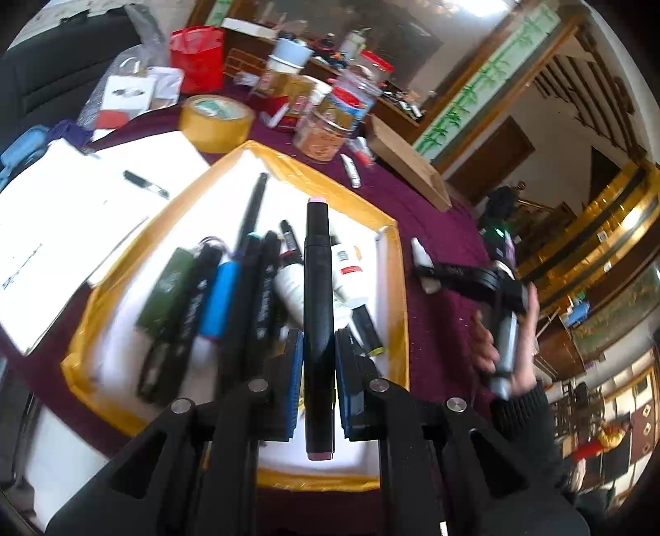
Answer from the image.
Can the camera see the bottle right now? Reply YES or NO.

YES

how far the surface at x=304, y=228 from the tape roll at x=217, y=118
Use a full sentence.

The surface at x=304, y=228 and the tape roll at x=217, y=118 sit about 18.8 cm from each other.

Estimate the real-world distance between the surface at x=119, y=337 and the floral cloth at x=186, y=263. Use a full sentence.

I can't tell, because I don't see any floral cloth.

Can you estimate how far the surface at x=363, y=148 is from the surface at x=277, y=64? Use a full sentence.

Taking depth into account, the surface at x=277, y=64 and the surface at x=363, y=148 are 28.6 cm apart.

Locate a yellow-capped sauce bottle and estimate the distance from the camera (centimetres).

I can't spot any yellow-capped sauce bottle.

Where in the image can you see the yellow-rimmed tray?

x=398, y=297

